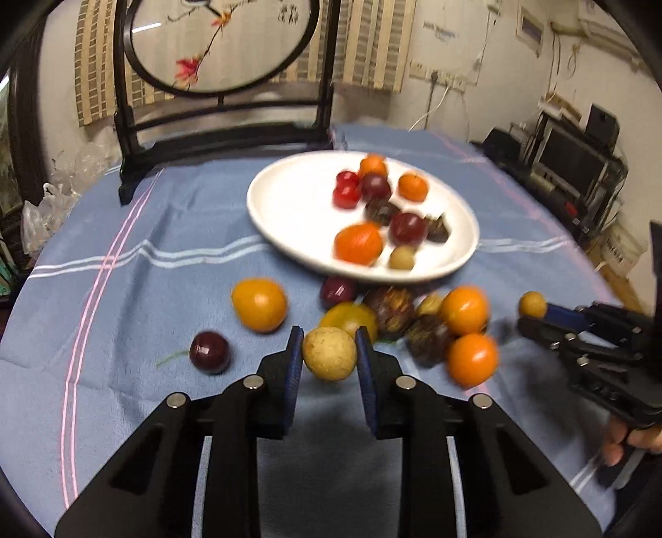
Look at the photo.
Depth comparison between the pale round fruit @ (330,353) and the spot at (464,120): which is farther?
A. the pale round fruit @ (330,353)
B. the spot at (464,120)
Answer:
B
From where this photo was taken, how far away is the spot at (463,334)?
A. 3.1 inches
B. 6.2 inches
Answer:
B
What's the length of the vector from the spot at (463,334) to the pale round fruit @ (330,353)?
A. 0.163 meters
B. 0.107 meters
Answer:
B
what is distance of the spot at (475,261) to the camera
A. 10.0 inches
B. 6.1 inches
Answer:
A
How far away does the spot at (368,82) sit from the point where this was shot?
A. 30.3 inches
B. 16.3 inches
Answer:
A
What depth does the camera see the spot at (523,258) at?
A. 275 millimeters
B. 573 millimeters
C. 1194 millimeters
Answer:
A
